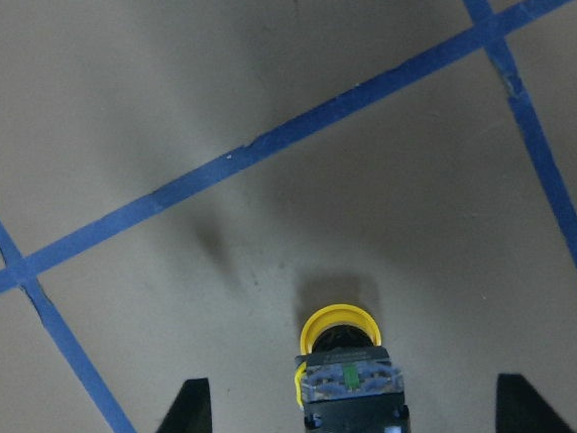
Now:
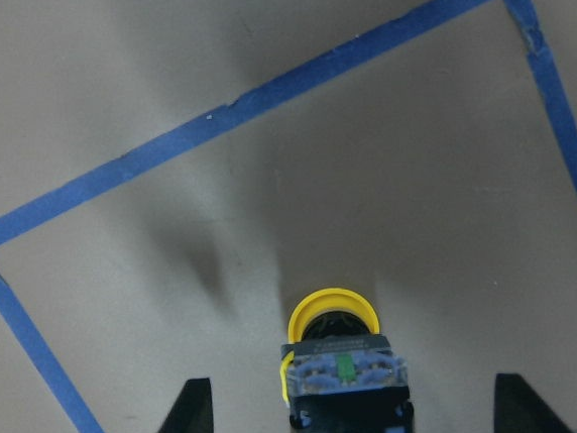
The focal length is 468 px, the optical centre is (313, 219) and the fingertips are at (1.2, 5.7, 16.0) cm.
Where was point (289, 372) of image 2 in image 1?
[302, 381]
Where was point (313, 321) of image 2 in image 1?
[322, 334]
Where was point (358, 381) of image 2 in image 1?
[361, 388]
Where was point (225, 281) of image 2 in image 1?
[244, 298]
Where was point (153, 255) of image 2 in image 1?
[180, 277]
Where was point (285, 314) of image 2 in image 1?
[298, 327]
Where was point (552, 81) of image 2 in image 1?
[530, 120]
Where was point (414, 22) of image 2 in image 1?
[407, 72]
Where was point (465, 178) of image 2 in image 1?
[455, 205]
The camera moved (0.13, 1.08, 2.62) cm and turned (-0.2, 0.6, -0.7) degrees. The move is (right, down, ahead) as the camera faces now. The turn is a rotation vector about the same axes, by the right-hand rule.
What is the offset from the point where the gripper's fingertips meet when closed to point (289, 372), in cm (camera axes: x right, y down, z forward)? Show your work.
Same point in image 1: (302, 381)
Lens distortion: small
Corrected for the turn = (302, 381) rotated by (0.2, -0.6, 0.7) degrees = (295, 379)
Parallax in y = 379 - 372 = 7 px, too small to triangulate
Depth ≈ 14.2 cm
Right of the camera = (x - centre x) * depth / focal length = (289 - 313) * 14.2 / 468 = -0.7 cm
Down from the camera = (y - centre y) * depth / focal length = (372 - 219) * 14.2 / 468 = 4.6 cm
Offset = (right, down, depth) - fingertips = (-0.7, 4.6, 14.2) - (1.2, 5.7, 16.0) = (-1.9, -1.1, -1.8) cm
Would the fingertips close on that exact spot? maybe
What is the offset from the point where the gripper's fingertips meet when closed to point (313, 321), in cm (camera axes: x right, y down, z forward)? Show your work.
Same point in image 1: (322, 334)
Lens distortion: small
Corrected for the turn = (322, 334) rotated by (0.2, -0.6, 0.7) degrees = (316, 332)
Parallax in y = 332 - 321 = 11 px
Pixels from centre = 332 - 219 = 113 px
Depth = (focal length * move down - pixels from centre * move ahead) / parallax = (468 * 1.08 - 113 * 2.62) / 11 = (505.44 - 296.06) / 11 = 209.38 / 11 = 19.0 cm
Right of the camera = (x - centre x) * depth / focal length = (313 - 313) * 19.0 / 468 = 0.0 cm
Down from the camera = (y - centre y) * depth / focal length = (321 - 219) * 19.0 / 468 = 4.1 cm
Offset = (right, down, depth) - fingertips = (0.0, 4.1, 19.0) - (1.2, 5.7, 16.0) = (-1.2, -1.6, 3.0) cm
Would the fingertips close on that exact spot? no
